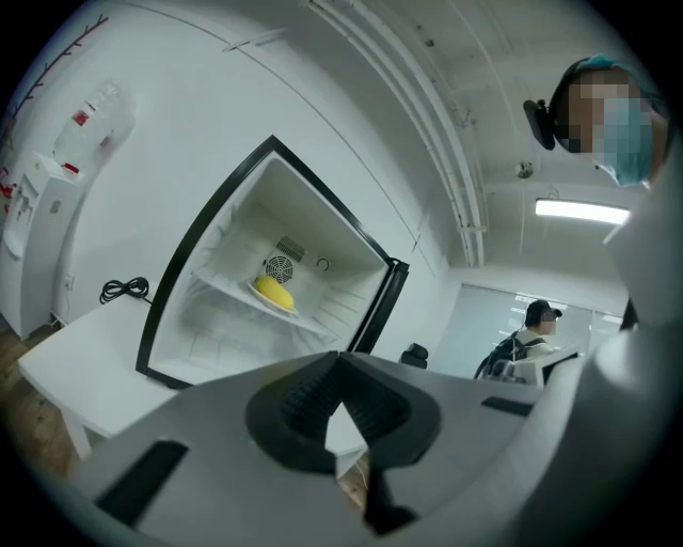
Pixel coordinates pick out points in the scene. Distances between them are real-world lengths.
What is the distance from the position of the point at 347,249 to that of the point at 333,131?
3.665ft

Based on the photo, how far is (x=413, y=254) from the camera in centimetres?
177.3

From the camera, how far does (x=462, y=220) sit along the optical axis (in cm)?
176.5

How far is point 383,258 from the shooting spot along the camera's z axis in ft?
1.369

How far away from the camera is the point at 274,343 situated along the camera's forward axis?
47.9cm

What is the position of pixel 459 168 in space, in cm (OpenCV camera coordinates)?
(116.7, -103.9, 120.8)

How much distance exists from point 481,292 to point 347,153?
9.449 feet

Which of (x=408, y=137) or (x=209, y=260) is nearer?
(x=209, y=260)

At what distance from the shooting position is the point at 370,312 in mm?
407

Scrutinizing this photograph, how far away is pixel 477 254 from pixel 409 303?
153.2 centimetres

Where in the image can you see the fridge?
(171, 288)

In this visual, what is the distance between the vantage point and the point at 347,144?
1052 millimetres

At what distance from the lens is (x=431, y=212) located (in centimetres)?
199.8

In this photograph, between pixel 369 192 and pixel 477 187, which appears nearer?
pixel 369 192

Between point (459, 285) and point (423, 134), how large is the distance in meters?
2.433

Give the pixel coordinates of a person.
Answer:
(528, 342)

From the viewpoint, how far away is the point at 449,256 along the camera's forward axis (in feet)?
8.749

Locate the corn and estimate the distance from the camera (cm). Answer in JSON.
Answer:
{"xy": [274, 291], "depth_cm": 33.2}

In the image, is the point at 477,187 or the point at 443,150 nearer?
the point at 443,150

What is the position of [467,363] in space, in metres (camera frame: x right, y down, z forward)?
(1.930, 1.376, 1.883)
